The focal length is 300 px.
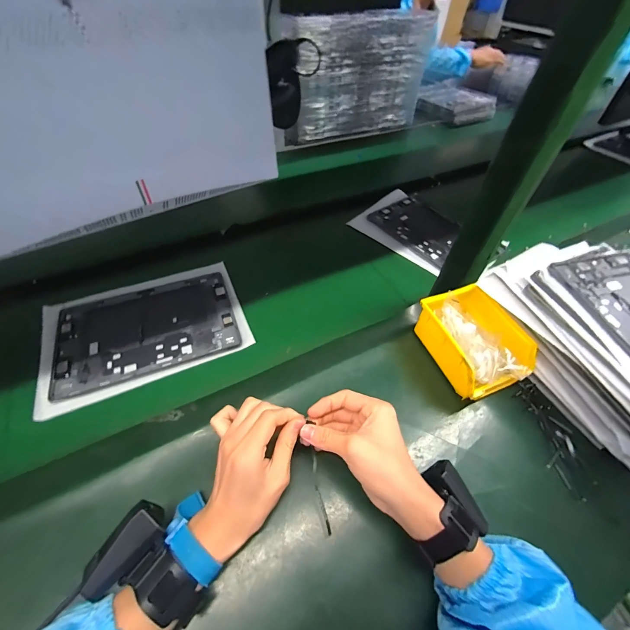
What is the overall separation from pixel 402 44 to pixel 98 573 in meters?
1.222

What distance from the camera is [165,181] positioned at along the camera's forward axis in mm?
538

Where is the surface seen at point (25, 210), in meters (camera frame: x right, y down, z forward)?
(-0.422, -0.153, 0.444)

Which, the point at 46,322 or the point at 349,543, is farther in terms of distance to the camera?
the point at 46,322

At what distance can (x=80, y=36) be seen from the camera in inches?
13.03

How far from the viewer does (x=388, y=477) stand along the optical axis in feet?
0.926

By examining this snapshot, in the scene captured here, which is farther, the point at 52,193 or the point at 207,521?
the point at 52,193

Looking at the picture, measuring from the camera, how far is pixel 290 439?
314 millimetres

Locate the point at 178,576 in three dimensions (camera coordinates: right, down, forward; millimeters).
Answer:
(-116, 222, 259)

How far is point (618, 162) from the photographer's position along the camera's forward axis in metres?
0.944

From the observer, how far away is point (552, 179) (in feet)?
3.586

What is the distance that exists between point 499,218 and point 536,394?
0.842 ft

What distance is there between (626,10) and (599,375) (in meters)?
0.334

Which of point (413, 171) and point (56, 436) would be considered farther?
point (413, 171)

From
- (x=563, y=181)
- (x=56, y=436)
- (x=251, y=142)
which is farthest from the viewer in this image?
(x=563, y=181)

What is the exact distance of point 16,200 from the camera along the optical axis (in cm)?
43.2

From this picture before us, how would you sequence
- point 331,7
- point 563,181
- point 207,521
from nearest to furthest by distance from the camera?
point 207,521 → point 331,7 → point 563,181

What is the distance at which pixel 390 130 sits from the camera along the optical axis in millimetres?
1031

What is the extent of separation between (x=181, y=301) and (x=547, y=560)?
1.796 ft

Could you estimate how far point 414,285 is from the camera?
546 mm

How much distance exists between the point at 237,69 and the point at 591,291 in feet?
1.959

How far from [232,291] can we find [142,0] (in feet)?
1.211

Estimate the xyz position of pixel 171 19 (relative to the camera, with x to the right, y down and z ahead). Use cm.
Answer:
(-18.1, -37.3, 38.4)
